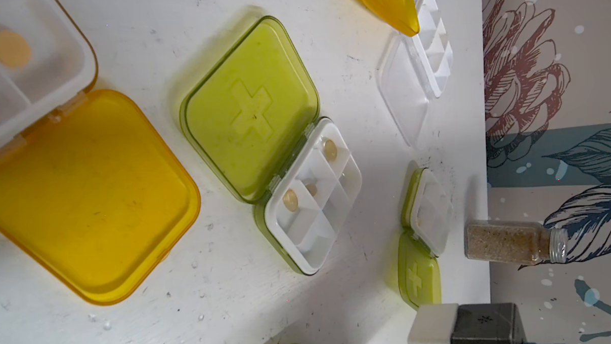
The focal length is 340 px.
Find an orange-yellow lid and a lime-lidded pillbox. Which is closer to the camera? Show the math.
Orange-yellow lid: at (92, 196), depth ≈ 15.1 cm
Lime-lidded pillbox: at (274, 150), depth ≈ 23.0 cm
Depths: 15.1 < 23.0
Closer to the camera: orange-yellow lid
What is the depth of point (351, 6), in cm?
28.5
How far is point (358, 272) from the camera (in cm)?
30.8
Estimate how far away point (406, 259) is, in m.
0.359
